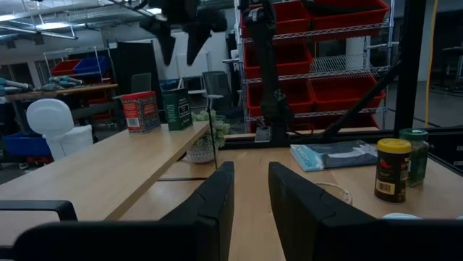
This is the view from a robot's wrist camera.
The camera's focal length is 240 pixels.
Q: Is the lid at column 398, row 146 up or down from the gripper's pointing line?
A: down
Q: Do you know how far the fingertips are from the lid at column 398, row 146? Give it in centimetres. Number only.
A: 38.1
